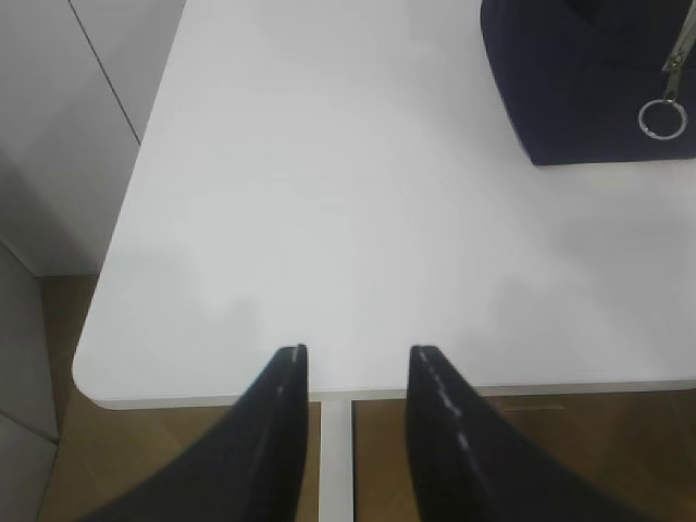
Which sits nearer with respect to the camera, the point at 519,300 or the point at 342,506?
the point at 519,300

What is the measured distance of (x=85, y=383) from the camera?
0.328 meters

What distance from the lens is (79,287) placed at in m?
1.226

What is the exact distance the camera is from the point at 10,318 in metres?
1.037

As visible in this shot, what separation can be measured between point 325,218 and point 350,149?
73 millimetres

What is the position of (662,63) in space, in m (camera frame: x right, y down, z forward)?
(0.190, -0.109, 0.326)

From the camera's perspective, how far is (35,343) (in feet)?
3.627

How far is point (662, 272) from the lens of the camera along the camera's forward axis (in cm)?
35.1

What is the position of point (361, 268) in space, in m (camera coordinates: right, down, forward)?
(0.009, 0.017, 0.366)

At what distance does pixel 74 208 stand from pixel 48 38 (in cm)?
37.1

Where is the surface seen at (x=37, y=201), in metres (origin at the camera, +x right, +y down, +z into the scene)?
(-0.563, -0.076, 0.979)

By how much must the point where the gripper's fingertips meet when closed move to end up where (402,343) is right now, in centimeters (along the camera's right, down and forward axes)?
(3.2, 3.0, 21.1)

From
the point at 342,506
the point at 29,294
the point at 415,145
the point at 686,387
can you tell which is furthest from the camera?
the point at 29,294

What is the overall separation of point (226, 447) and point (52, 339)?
4.119 ft

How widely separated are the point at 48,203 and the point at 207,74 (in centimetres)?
64.6

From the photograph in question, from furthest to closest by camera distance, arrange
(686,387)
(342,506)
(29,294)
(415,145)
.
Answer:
(29,294), (342,506), (415,145), (686,387)

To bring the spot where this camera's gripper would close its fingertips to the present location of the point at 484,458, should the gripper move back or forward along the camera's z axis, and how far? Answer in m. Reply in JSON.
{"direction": "back", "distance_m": 0.046}

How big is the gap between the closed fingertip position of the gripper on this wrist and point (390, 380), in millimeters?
205

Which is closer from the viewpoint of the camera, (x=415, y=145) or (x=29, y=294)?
(x=415, y=145)

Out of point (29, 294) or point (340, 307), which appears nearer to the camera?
point (340, 307)

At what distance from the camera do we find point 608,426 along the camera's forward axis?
901mm

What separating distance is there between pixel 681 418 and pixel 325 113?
82.9cm

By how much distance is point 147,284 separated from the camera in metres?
0.368

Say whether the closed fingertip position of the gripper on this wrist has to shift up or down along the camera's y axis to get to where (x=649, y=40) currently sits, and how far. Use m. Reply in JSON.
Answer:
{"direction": "up", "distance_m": 0.149}

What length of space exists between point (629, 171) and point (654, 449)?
67.2cm

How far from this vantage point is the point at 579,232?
0.374 metres

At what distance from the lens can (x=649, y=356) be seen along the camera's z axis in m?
0.318
